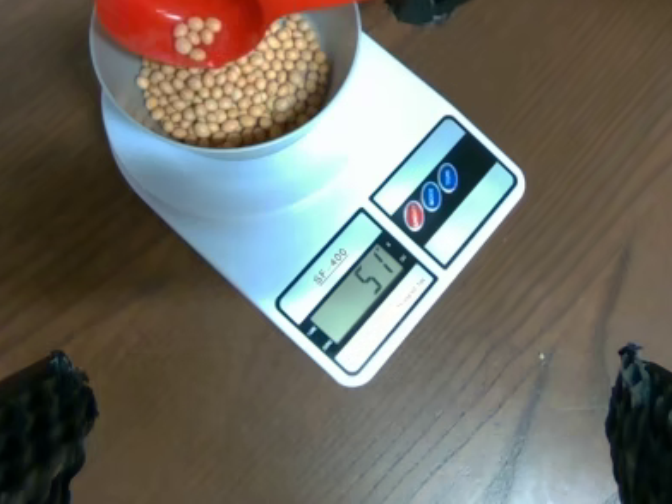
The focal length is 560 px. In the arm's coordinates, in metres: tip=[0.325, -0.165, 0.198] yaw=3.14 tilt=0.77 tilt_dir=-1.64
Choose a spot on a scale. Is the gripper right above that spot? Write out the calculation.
Scale: at (312, 196)
Going straight down, the gripper lands at: (323, 379)
Gap right in the image ≈ -0.008 m
Gap up in the image ≈ 0.091 m
Image right, in the arm's axes = (cos(yaw), sin(yaw)) = (cos(3.14), sin(3.14)) = (-1.000, 0.002)
Image up, in the arm's axes = (-sin(yaw), cos(yaw)) = (-0.002, -1.000)
Move = gap right × image right + gap up × image up = -0.008 × (-1.000, 0.002) + 0.091 × (-0.002, -1.000) = (0.008, -0.091) m
Goal = tip + move = (0.325, -0.165) + (0.008, -0.091) = (0.333, -0.256) m
Length of the move = √(0.008² + (-0.091)²) = 0.091 m
Lined up (within 0.02 m)? 0.091 ≥ 0.02, so no
